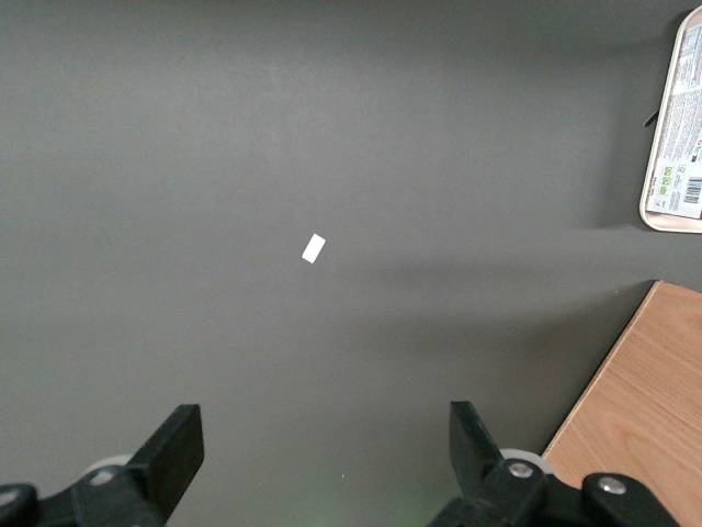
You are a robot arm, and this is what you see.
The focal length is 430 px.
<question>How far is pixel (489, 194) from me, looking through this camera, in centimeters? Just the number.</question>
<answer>54.2</answer>
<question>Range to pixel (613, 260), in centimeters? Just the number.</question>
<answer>56.2</answer>
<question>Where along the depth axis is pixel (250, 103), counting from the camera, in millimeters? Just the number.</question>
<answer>512</answer>
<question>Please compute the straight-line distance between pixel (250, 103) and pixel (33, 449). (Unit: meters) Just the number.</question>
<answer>0.602</answer>
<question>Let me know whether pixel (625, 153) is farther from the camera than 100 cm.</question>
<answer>no</answer>
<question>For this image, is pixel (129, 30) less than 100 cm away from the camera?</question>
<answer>yes</answer>
